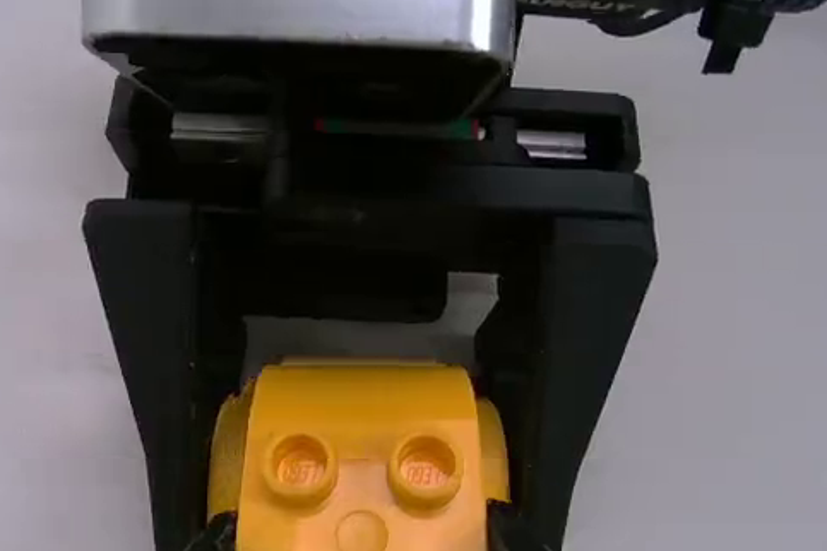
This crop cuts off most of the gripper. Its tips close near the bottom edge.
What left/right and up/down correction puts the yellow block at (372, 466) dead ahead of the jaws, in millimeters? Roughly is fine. right 1 millimetre and up 13 millimetres
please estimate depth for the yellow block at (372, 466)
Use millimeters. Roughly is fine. around 90 millimetres
